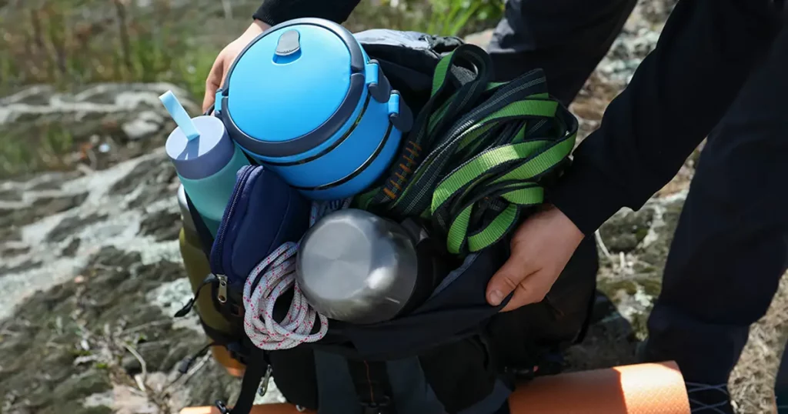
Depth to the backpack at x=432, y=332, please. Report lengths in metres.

Close to 0.996 metres.

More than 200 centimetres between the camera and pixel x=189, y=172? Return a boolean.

False

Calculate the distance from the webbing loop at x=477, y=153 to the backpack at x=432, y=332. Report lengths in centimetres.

My estimate is 18.4 centimetres.

